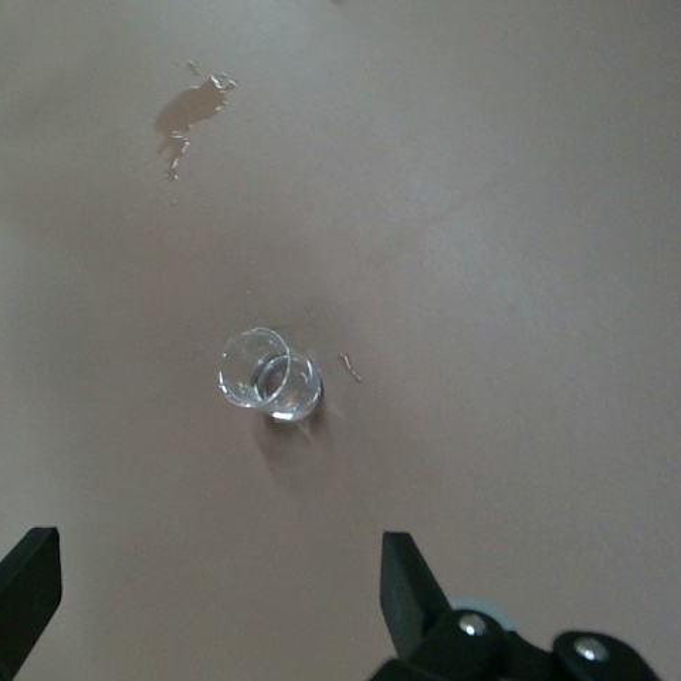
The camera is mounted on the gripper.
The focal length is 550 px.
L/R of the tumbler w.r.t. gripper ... Right
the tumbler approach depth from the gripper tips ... 21.6 centimetres
